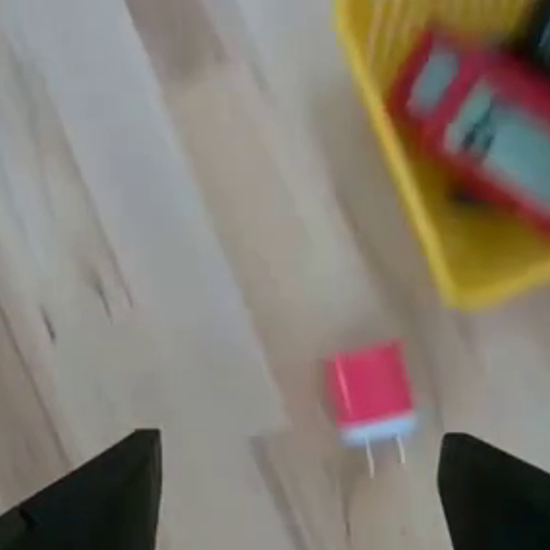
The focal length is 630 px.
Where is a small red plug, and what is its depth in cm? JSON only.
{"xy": [371, 392], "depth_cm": 24.4}
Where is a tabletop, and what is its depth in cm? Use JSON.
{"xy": [12, 251], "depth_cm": 27.7}
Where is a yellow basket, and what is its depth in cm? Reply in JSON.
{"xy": [549, 251], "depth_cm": 21.9}
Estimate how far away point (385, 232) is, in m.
0.270
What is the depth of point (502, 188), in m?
0.224
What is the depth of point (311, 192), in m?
0.271
